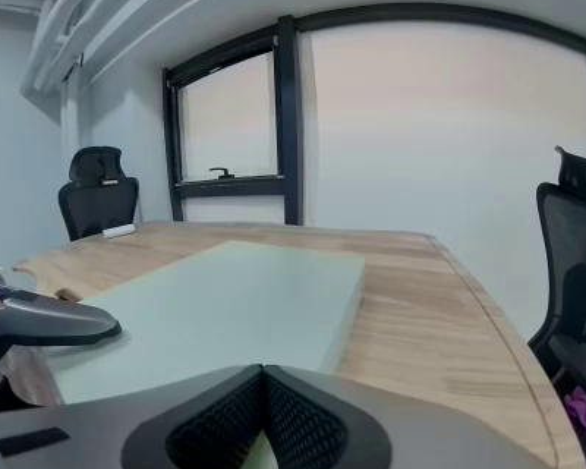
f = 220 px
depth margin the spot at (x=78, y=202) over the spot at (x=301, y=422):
71.9 centimeters
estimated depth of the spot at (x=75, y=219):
79.4 centimeters
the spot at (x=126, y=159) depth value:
117.1 centimeters
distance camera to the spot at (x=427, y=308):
28.5 centimeters
